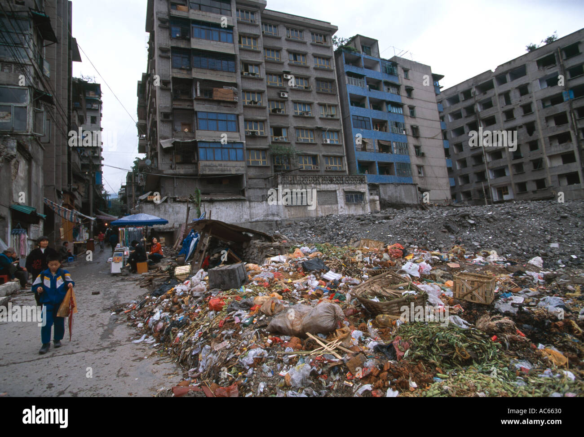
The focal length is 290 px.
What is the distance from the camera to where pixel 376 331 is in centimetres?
397

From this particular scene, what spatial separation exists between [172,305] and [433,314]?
17.0ft

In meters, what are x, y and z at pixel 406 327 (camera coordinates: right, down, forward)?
(1.51, 1.43, 3.81)

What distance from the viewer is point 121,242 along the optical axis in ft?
59.9

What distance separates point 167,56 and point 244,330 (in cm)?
2724

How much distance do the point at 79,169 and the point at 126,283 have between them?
85.5 feet

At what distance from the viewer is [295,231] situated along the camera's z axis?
1934cm

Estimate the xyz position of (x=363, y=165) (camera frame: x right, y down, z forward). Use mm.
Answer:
(8004, -5908, 32594)

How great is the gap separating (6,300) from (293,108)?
27155mm

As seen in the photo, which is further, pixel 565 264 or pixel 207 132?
pixel 207 132

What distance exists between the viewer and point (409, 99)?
36.4 meters

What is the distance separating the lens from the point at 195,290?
21.8 ft

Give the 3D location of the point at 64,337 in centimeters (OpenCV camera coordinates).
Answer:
(-408, 214, 521)

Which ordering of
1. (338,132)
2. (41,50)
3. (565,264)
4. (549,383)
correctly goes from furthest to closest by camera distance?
(338,132) → (41,50) → (565,264) → (549,383)

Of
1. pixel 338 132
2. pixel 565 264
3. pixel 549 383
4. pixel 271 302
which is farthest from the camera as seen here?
pixel 338 132

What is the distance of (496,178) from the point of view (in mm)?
37094

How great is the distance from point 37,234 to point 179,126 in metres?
14.9

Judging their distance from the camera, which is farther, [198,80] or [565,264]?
[198,80]

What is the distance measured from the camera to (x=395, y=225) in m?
13.8

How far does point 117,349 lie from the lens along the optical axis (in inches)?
188

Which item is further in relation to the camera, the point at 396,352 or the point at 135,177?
the point at 135,177

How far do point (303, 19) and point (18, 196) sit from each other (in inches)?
1201

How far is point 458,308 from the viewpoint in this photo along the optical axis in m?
4.57
